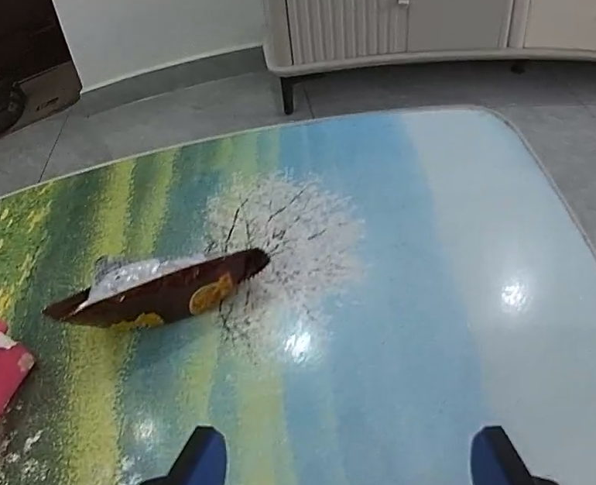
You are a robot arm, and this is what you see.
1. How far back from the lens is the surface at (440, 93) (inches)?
48.9
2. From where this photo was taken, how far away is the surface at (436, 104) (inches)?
47.4
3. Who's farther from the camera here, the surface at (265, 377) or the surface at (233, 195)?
surface at (233, 195)
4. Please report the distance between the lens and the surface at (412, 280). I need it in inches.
9.7
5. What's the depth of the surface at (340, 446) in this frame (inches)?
7.5
